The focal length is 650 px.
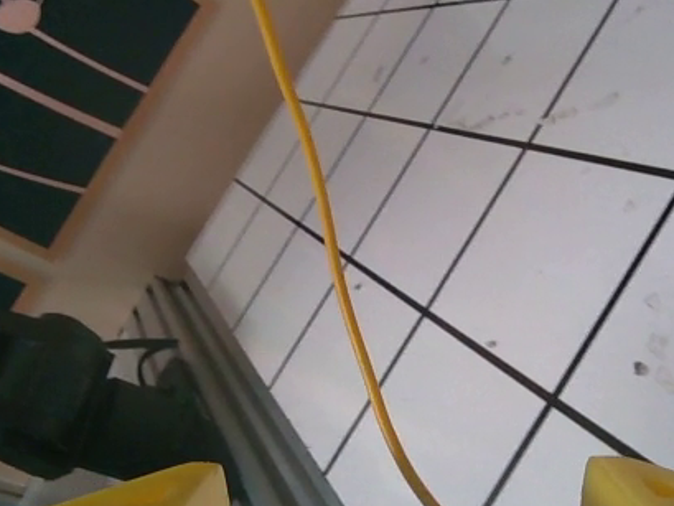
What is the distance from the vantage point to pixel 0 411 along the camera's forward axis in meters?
0.381

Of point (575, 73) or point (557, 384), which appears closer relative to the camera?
point (557, 384)

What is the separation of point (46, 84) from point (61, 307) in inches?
9.28

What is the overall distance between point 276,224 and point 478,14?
229 mm

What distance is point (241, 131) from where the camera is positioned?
752 mm

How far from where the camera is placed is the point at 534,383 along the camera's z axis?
252mm

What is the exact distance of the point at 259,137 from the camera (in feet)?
2.282

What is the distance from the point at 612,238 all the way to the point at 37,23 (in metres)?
0.610

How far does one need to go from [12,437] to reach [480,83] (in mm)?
344

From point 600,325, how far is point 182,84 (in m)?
0.587

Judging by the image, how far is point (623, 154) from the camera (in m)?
0.271

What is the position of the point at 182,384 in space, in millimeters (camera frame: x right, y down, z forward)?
(-120, 103, 519)

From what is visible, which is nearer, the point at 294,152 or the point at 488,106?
the point at 488,106

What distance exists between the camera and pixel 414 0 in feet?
1.771

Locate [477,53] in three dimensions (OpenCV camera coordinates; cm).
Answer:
(9.1, -12.9, 41.4)

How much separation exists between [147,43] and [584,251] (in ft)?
1.874

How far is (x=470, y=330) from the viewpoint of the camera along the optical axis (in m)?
0.296

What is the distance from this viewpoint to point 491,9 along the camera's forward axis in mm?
426

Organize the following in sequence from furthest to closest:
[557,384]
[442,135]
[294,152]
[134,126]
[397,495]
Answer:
1. [134,126]
2. [294,152]
3. [442,135]
4. [397,495]
5. [557,384]

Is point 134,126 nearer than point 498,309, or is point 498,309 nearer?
point 498,309

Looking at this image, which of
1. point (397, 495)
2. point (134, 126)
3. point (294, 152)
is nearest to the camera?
point (397, 495)

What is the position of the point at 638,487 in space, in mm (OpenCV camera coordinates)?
(37, 28, 76)

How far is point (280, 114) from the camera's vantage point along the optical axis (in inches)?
26.64
